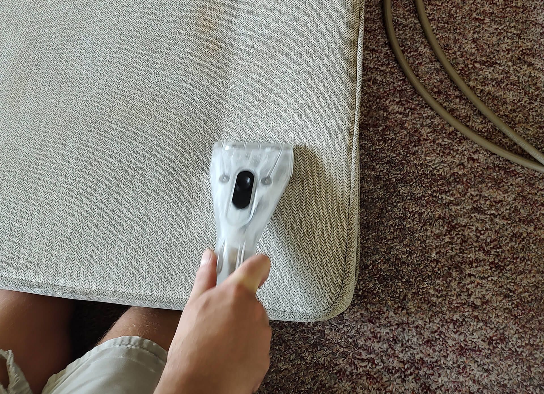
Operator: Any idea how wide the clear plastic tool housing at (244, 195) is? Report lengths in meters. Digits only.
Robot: 0.080
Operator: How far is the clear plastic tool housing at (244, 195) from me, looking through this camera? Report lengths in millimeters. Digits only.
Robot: 651
